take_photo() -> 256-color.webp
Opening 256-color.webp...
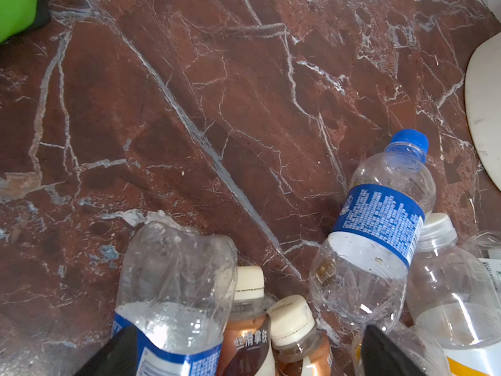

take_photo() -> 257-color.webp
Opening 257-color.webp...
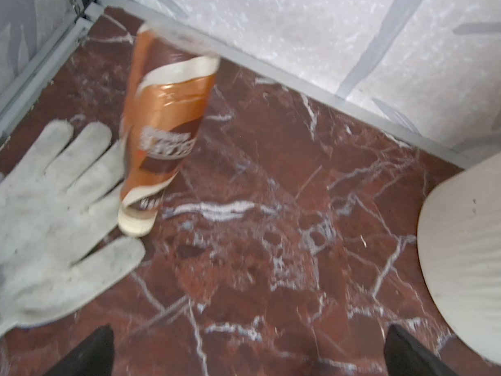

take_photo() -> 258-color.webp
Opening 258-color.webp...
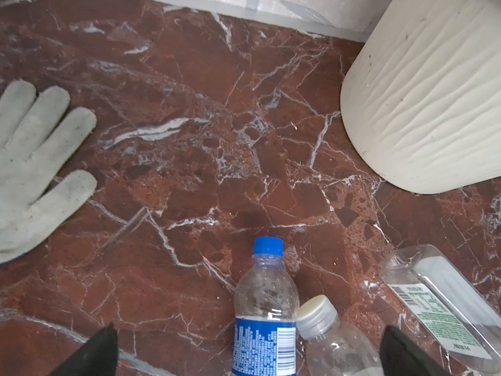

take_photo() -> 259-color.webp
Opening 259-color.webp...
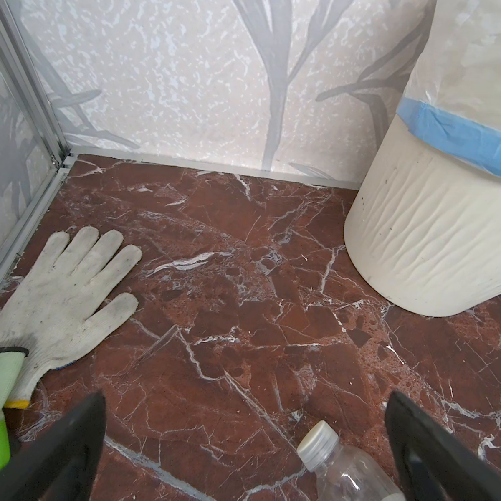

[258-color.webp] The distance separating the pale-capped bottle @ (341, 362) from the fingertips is 19.5 cm.
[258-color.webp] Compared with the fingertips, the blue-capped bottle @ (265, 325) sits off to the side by 1.7 cm to the right.
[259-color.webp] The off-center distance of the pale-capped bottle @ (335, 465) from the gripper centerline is 8.4 cm to the right.
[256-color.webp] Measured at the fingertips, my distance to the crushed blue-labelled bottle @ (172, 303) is 4.4 cm.
